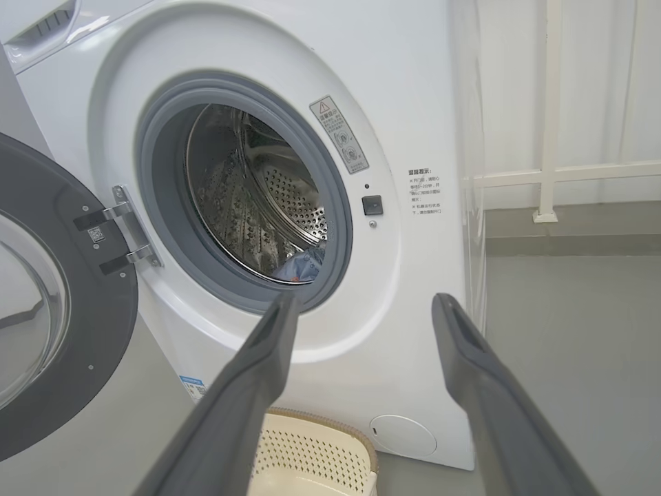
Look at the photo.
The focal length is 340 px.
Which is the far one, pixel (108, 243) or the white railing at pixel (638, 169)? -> The white railing at pixel (638, 169)
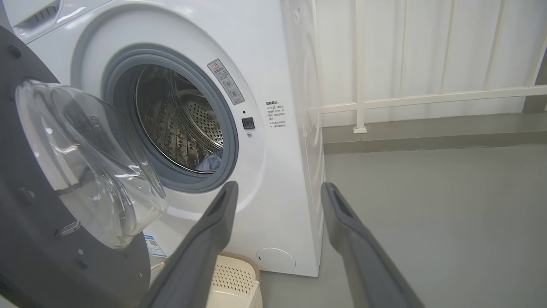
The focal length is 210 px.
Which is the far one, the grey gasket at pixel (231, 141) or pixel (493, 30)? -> Pixel (493, 30)
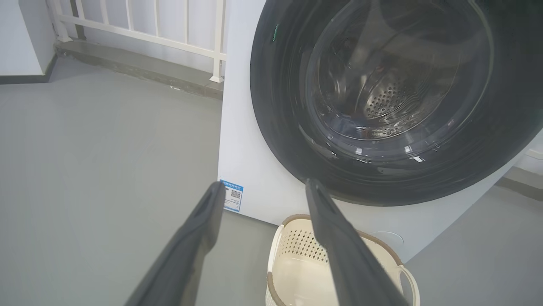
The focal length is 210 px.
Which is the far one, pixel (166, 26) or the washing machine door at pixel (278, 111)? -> Pixel (166, 26)
